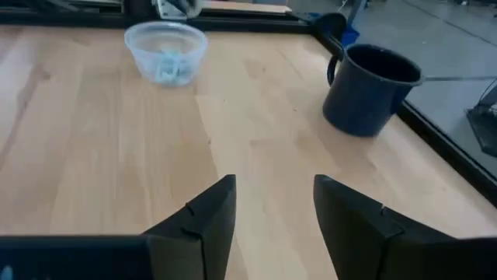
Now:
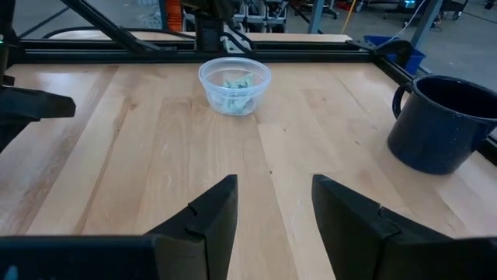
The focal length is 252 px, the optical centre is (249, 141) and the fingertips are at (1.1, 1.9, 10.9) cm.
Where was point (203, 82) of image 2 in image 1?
[131, 48]
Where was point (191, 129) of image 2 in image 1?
[119, 102]
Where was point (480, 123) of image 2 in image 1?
[398, 86]
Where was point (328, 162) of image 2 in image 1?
[269, 130]
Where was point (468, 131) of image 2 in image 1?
[388, 94]
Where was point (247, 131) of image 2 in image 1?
[184, 103]
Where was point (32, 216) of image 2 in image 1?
out of view
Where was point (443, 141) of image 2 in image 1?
[369, 104]
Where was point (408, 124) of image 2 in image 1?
[340, 90]
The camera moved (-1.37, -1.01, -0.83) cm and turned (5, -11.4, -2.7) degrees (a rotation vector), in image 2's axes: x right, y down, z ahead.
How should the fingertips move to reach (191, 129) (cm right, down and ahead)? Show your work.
Match in image 1: (119, 102)
Lens distortion: small
With the camera's turn undone = (119, 102) rotated by (-5, 11.4, 2.7) degrees = (179, 122)
Shift in x = 179 - 191 = -12 px
Pixels from centre = 179 - 249 = -70 px
Depth = (focal length * move right - pixels from centre * move ahead) / shift = (252 * (-1.37) - (-70) * (-0.83)) / (-12) = (-345.24 - 58.1) / (-12) = -403.34 / (-12) = 33.6 cm
Right of the camera = (x - centre x) * depth / focal length = (191 - 249) * 33.6 / 252 = -7.7 cm
Down from the camera = (y - centre y) * depth / focal length = (129 - 141) * 33.6 / 252 = -1.6 cm
Offset = (right, down, depth) - fingertips = (-7.7, -1.6, 33.6) - (1.1, 1.9, 10.9) = (-8.8, -3.5, 22.7) cm
Between the fingers? no
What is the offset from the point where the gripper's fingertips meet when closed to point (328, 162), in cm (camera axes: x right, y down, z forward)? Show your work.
Match in image 1: (269, 130)
Lens distortion: small
With the camera's turn undone = (269, 130) rotated by (-5, 11.4, 2.7) degrees = (321, 154)
Shift in y = 154 - 162 = -8 px, too small to triangulate
Depth: about 31.0 cm
Right of the camera = (x - centre x) * depth / focal length = (328 - 249) * 31.0 / 252 = 9.7 cm
Down from the camera = (y - centre y) * depth / focal length = (162 - 141) * 31.0 / 252 = 2.6 cm
Offset = (right, down, depth) - fingertips = (9.7, 2.6, 31.0) - (1.1, 1.9, 10.9) = (8.6, 0.7, 20.1) cm
Between the fingers? no
